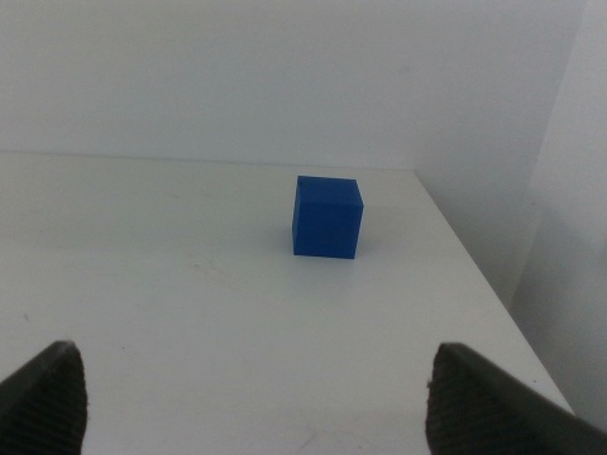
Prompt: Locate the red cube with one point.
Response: The camera can't see the red cube from here.

Prompt: blue cube visible? Yes or no?
Response: Yes

